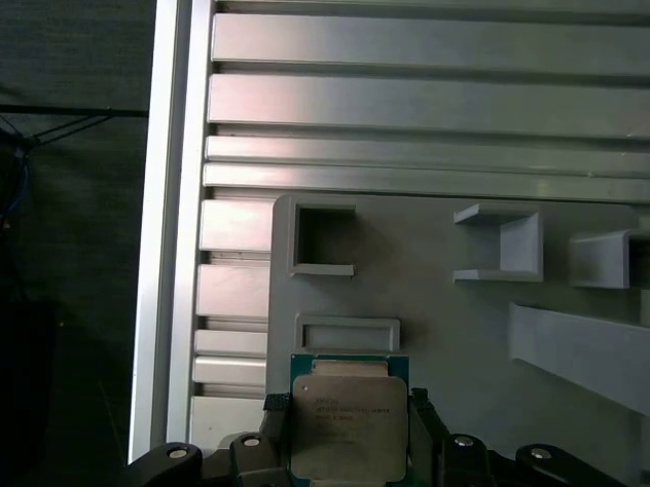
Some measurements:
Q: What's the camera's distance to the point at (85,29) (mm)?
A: 1177 mm.
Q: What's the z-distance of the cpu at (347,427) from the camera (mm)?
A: 148 mm.
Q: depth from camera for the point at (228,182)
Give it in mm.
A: 253 mm.
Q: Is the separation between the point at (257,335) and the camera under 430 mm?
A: Yes.
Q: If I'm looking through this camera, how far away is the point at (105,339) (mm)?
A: 1100 mm.
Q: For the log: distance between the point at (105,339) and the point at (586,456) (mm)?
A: 1156 mm.
